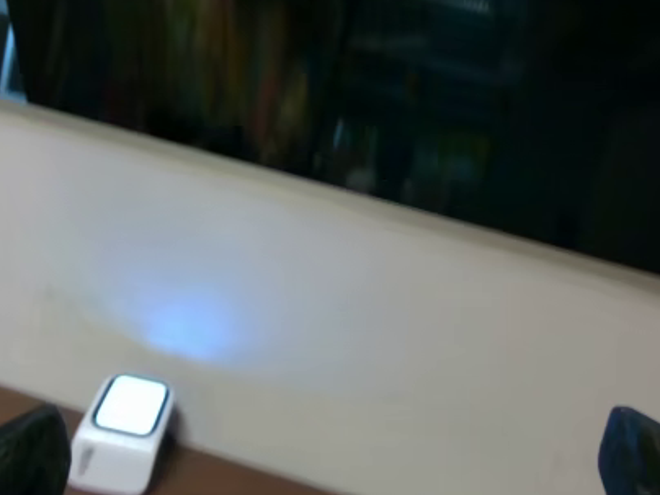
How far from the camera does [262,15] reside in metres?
0.655

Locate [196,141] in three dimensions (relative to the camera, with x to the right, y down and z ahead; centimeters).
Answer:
(-17.0, -13.5, 67.9)

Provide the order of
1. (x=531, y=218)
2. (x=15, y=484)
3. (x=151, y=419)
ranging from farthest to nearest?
(x=531, y=218) → (x=151, y=419) → (x=15, y=484)

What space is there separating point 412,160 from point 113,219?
387 millimetres

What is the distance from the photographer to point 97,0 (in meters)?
0.671

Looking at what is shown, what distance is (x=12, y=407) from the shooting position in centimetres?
67.6

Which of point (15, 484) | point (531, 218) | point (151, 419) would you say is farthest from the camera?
point (531, 218)

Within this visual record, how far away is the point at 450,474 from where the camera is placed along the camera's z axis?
66.7 centimetres

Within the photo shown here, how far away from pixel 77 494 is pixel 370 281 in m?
0.400

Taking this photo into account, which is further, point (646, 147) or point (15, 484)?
point (646, 147)

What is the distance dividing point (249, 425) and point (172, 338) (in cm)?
15.2

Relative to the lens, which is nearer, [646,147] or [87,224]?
[646,147]

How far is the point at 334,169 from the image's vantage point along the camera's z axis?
26.26 inches

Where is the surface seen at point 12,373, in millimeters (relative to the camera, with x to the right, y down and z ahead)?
(-437, 173, 718)

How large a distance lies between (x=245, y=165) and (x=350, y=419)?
347 mm

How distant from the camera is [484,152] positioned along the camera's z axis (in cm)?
64.8

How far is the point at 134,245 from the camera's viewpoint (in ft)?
2.237

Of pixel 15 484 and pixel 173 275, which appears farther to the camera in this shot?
pixel 173 275

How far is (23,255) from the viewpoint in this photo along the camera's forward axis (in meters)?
0.700

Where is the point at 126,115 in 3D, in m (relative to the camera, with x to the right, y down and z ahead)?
(-0.262, -0.170, 0.684)

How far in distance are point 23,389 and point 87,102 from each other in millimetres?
400

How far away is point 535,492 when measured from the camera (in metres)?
0.658

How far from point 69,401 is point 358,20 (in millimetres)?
625
